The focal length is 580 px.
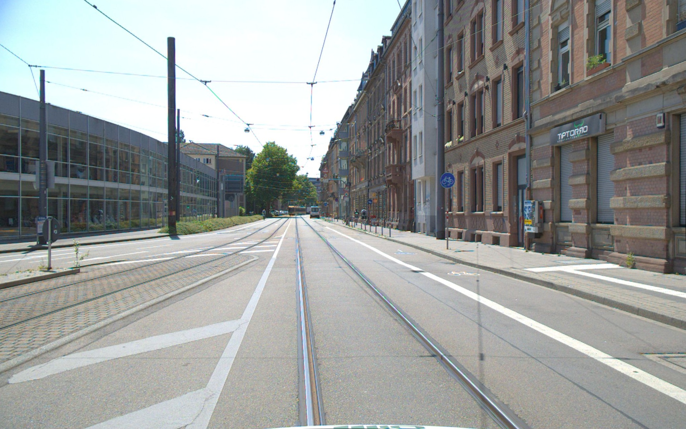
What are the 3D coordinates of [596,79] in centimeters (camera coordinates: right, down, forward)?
(685, -346, 1596)

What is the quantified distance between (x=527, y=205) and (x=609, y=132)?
181 inches

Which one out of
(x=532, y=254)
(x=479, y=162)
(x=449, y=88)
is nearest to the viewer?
(x=532, y=254)

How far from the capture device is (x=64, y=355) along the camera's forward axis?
6.01m

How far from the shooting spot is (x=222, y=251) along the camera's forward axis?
2148 cm

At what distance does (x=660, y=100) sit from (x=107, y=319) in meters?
12.1

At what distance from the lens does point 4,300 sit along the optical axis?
9.77m

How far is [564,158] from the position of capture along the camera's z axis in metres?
18.5

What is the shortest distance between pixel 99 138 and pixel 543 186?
30.9m

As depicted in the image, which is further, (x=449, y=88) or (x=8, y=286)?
(x=449, y=88)

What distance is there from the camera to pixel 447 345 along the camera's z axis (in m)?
6.60

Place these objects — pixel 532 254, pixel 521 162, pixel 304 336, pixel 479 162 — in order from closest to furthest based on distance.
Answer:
pixel 304 336
pixel 532 254
pixel 521 162
pixel 479 162

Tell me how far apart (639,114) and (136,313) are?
11871 mm

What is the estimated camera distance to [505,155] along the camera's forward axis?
896 inches

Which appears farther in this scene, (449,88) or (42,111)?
(449,88)

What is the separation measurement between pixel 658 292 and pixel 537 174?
10471 millimetres

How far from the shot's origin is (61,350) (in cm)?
621

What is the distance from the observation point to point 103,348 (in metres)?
6.40

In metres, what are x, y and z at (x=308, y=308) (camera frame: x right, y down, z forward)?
(-0.65, 1.49, 9.22)

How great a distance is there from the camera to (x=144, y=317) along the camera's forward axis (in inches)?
322

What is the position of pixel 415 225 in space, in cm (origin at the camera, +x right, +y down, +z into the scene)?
(464, 94, 3986)

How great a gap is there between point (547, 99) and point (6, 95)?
2612cm

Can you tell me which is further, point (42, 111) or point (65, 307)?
point (42, 111)
